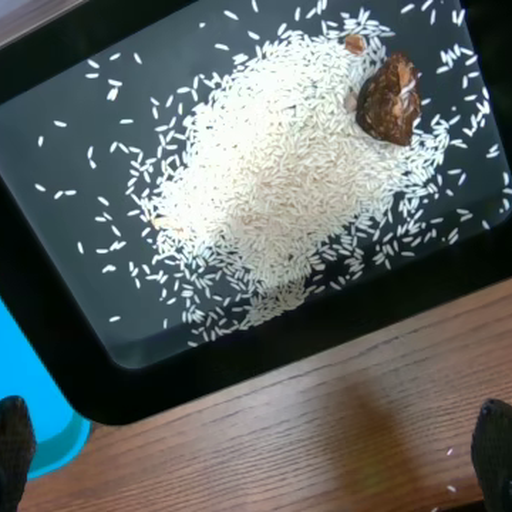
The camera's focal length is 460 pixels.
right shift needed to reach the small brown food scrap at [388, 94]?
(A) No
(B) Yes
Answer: B
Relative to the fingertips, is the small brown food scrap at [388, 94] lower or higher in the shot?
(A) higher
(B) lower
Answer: A
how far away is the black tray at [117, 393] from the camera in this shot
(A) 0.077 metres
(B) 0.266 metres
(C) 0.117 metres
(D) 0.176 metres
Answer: B
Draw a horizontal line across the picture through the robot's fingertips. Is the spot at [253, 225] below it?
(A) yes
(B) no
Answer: B
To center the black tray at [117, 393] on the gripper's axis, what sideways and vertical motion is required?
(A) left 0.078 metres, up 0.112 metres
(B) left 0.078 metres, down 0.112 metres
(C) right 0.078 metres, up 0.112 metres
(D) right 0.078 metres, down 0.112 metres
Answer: B
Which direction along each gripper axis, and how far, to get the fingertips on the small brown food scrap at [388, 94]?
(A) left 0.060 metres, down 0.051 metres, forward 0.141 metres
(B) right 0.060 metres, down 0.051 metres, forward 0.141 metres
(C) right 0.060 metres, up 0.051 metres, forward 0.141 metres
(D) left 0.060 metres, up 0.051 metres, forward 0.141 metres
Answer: C
